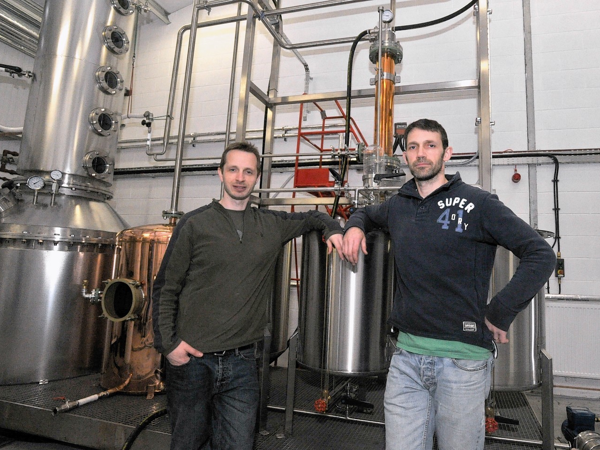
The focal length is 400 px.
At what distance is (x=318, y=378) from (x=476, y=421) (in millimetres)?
1832

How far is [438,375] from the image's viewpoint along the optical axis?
118 cm

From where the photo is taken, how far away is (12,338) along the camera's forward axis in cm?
241

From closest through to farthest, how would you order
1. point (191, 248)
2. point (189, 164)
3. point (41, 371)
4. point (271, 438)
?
point (191, 248), point (271, 438), point (41, 371), point (189, 164)

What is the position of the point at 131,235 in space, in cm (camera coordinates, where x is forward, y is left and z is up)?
(235, 100, -6)

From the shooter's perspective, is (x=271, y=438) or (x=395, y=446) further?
(x=271, y=438)

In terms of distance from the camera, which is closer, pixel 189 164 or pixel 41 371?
pixel 41 371

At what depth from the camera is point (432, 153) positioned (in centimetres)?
131

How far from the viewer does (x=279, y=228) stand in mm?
1603

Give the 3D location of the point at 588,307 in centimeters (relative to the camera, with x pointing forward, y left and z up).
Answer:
(293, -211, -60)

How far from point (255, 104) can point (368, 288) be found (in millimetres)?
2718

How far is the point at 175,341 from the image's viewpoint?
1.36 meters

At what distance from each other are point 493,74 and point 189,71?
2492mm

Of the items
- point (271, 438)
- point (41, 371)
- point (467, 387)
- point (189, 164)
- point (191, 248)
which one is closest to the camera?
point (467, 387)

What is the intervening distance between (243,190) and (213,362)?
63cm

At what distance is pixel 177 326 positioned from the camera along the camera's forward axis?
1.40m

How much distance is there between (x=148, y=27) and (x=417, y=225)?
4.55 meters

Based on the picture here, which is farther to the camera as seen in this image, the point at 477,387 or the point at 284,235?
the point at 284,235

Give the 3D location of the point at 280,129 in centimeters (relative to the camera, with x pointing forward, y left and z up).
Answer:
(381, 19, 91)

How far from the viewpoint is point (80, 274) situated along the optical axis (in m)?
2.63

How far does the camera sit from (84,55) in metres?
2.91

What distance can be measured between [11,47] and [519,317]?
207 inches

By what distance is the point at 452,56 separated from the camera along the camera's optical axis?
135 inches
